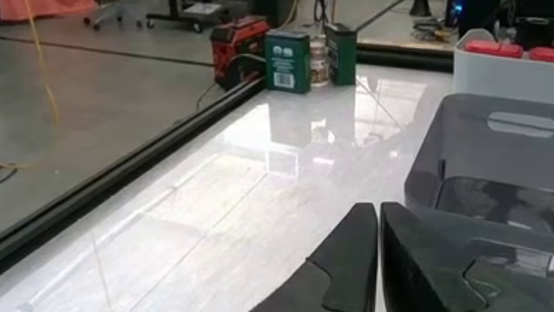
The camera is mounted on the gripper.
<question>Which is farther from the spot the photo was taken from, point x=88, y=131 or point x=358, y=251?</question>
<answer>Point x=88, y=131</answer>
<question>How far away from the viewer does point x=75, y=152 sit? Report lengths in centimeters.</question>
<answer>221.7 cm</answer>
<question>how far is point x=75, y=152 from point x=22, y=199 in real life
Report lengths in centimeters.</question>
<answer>36.3 cm</answer>
